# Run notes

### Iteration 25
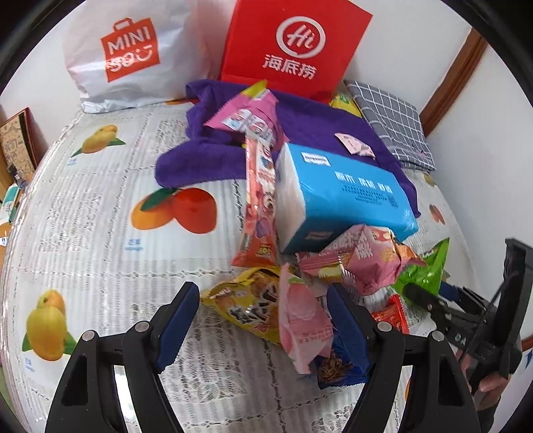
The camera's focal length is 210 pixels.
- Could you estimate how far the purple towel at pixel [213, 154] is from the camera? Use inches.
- 7.0 inches.

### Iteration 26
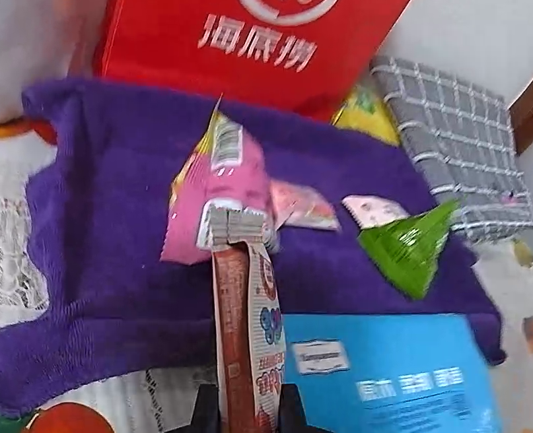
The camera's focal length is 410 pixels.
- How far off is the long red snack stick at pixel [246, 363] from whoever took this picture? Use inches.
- 3.9 inches.

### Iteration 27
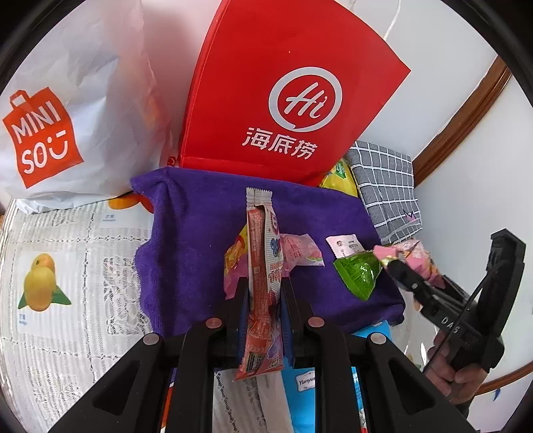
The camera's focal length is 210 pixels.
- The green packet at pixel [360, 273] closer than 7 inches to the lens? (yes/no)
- No.
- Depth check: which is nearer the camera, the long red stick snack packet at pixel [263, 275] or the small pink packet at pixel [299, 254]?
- The long red stick snack packet.
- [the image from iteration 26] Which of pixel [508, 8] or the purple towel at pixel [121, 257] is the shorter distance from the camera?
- The purple towel at pixel [121, 257].
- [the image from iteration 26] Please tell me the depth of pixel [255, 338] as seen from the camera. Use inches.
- 3.9 inches.

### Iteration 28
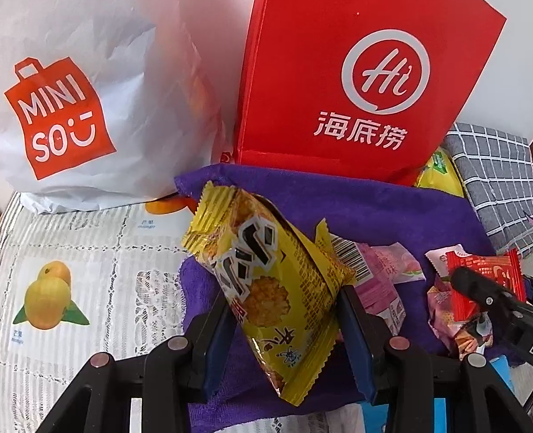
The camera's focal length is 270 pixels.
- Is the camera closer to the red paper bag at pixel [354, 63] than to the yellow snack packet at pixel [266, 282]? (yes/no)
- No.
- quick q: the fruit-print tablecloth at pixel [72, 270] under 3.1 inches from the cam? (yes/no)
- No.
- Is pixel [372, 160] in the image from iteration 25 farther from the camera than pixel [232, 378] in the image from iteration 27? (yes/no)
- Yes.
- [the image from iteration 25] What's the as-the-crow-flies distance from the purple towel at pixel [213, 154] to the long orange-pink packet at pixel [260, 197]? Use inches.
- 2.6 inches.
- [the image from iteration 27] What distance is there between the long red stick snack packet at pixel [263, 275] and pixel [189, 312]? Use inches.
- 4.4 inches.
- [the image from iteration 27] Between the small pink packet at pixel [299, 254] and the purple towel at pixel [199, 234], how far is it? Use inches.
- 4.6 inches.
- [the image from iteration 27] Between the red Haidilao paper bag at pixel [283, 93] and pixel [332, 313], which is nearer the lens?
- The red Haidilao paper bag at pixel [283, 93].
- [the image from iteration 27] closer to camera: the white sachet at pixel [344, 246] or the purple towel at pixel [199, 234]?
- The purple towel.
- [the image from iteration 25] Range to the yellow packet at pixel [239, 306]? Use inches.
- 4.7 inches.
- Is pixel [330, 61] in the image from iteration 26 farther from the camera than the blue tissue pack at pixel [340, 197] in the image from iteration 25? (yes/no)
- Yes.
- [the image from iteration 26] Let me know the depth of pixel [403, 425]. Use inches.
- 6.2 inches.
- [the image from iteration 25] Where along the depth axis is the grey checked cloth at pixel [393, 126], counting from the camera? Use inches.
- 15.6 inches.
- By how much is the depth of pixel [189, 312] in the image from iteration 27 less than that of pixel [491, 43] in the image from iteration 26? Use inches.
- 13.6 inches.
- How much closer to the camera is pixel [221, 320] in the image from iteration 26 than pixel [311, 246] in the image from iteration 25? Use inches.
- 2.8 inches.
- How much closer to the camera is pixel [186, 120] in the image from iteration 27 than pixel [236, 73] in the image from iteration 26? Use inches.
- 5.8 inches.
